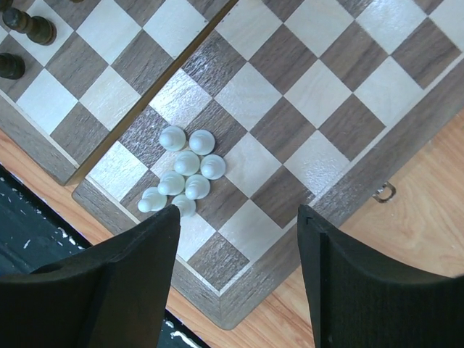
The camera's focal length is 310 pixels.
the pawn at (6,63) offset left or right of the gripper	left: 14.0 cm
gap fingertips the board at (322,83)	9.7 cm
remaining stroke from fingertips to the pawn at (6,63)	8.6 cm
